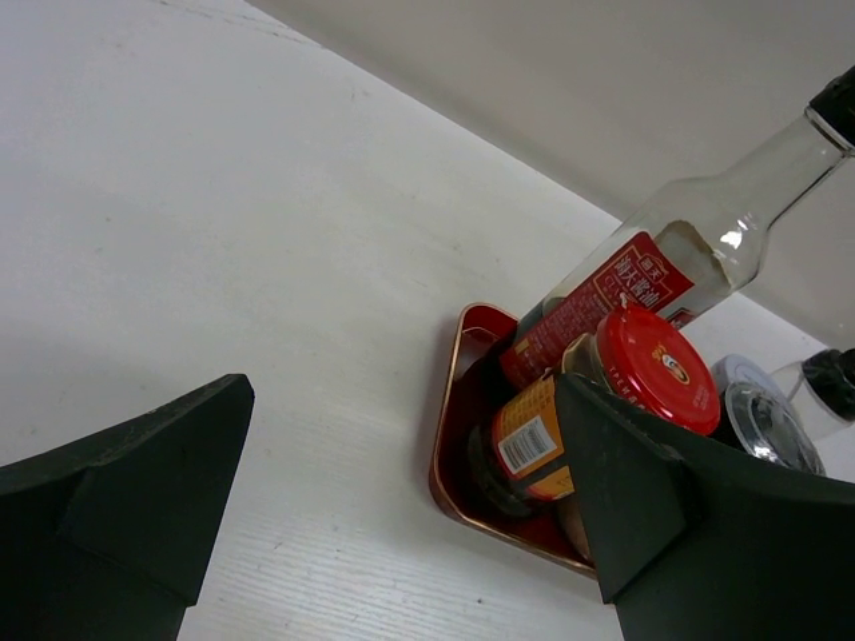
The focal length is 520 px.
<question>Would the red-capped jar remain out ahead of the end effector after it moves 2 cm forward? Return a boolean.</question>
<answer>True</answer>
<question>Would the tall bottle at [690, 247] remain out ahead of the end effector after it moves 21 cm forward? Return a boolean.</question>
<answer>False</answer>
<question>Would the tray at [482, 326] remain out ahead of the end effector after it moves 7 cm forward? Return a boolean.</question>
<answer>True</answer>
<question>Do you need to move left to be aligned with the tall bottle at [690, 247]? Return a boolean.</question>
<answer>False</answer>
